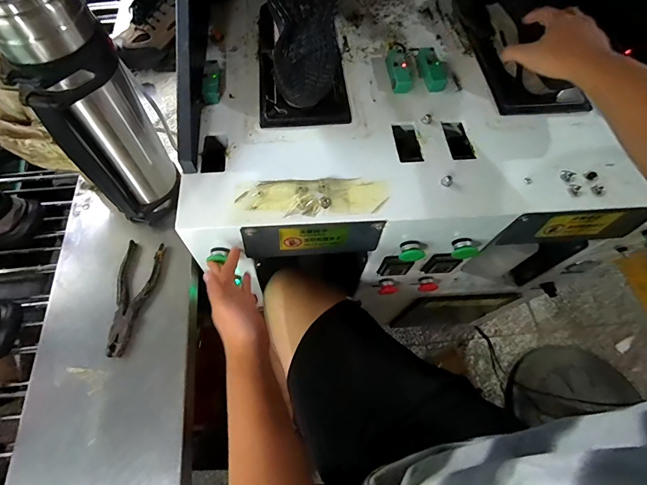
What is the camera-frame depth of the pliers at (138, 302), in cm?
59.2
